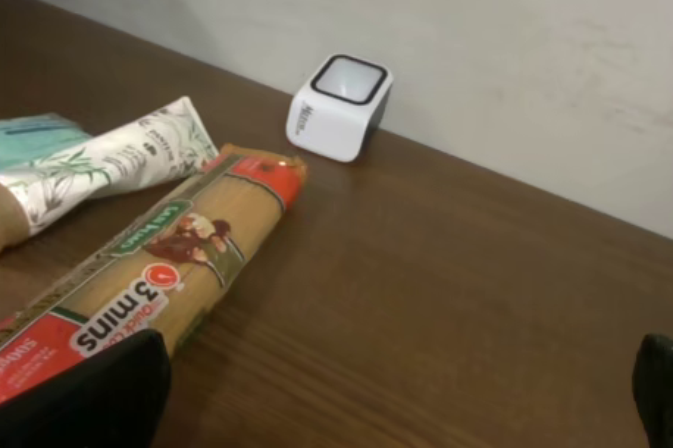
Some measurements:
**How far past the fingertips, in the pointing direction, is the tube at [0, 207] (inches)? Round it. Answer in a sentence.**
Moving straight along its axis, the tool tip reaches the level of the tube at [0, 207] after 7 in.

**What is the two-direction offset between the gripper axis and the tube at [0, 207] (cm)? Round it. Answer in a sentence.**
To center the tube at [0, 207] on the tool axis, the gripper moves 25 cm to the left and 7 cm down.

